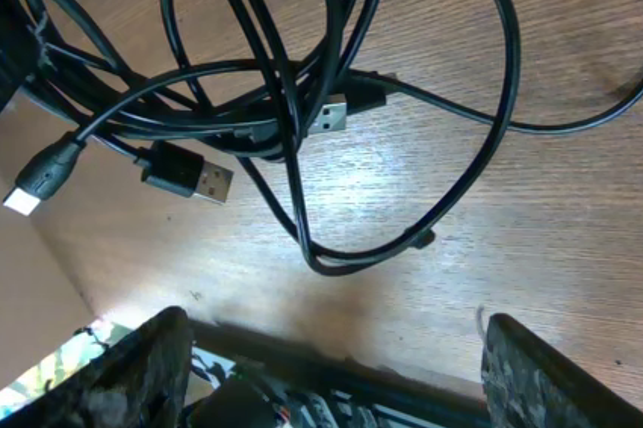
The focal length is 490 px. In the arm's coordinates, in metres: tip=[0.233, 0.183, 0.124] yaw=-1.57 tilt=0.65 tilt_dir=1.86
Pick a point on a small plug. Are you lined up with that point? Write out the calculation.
Small plug: pixel (31, 182)
Where the gripper would land if lowered vertically: (554, 88)
Offset right in the picture ≈ -0.113 m
Offset up in the picture ≈ -0.010 m
Picture right, in the arm's axes = (cos(yaw), sin(yaw)) = (cos(-1.57), sin(-1.57)) = (0.001, -1.000)
Picture up, in the arm's axes = (-sin(yaw), cos(yaw)) = (1.000, 0.001)
Move = offset right · picture right + offset up · picture up = -0.113 · (0.001, -1.000) + (-0.010) · (1.000, 0.001) = (-0.010, 0.113) m
Goal = tip + move = (0.233, 0.183) + (-0.010, 0.113) = (0.223, 0.296) m
Distance to move = √((-0.010)² + 0.113²) = 0.113 m
Lined up (within 0.02 m)? 0.113 ≥ 0.02, so no
